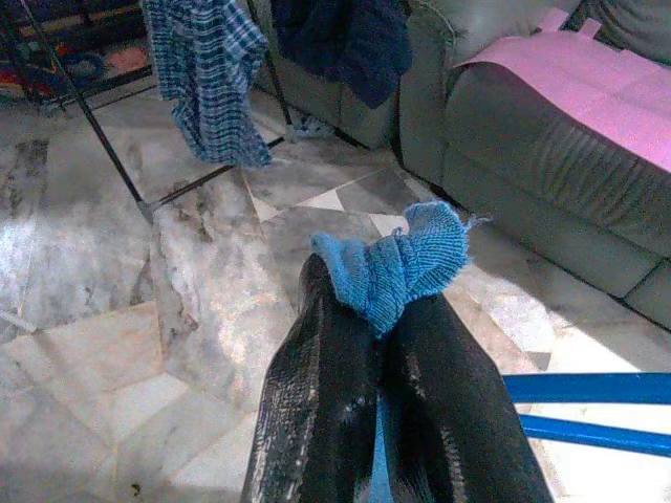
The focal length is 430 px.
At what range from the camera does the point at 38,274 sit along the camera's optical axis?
931 millimetres

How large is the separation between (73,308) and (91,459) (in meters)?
0.315

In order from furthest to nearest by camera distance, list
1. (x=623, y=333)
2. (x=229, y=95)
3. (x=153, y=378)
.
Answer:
(x=623, y=333), (x=153, y=378), (x=229, y=95)

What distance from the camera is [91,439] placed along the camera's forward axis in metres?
0.752

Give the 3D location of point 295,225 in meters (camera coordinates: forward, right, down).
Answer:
(1.100, -0.115, -0.064)

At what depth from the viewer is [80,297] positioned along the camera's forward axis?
2.974 feet

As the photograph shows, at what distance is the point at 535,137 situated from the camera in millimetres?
834

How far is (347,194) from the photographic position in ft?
3.884

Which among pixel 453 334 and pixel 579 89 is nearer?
pixel 453 334

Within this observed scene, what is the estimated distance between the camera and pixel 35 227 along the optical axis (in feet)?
3.305

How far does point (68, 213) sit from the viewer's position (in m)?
1.047

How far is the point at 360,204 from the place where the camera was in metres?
1.159

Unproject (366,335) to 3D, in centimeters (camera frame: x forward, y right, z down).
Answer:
(6.7, 0.4, 1.3)

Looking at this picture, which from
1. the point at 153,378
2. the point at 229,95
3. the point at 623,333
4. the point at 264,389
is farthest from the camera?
the point at 623,333

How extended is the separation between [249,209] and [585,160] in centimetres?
78.1

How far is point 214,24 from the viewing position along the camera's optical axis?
60.9 centimetres

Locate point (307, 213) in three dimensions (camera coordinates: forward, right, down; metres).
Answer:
(1.130, -0.084, -0.099)

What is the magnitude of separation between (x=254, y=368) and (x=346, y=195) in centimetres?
54.6

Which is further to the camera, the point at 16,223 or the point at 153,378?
the point at 16,223

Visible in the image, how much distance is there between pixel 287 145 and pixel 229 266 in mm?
487

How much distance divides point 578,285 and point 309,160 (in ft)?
2.603

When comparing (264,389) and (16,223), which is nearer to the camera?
(264,389)

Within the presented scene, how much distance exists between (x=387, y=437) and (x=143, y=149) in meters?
1.345
